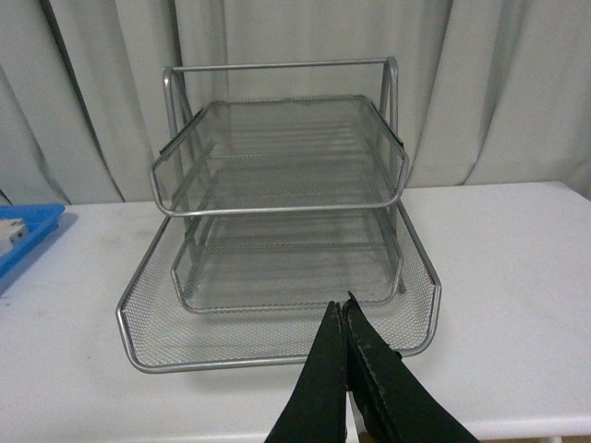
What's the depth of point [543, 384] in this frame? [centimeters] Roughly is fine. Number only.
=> 36
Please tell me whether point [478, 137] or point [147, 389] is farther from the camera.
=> point [478, 137]
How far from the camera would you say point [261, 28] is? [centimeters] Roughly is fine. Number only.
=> 56
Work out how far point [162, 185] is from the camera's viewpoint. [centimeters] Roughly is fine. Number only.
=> 41
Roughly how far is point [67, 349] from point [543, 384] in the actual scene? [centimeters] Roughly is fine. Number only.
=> 52
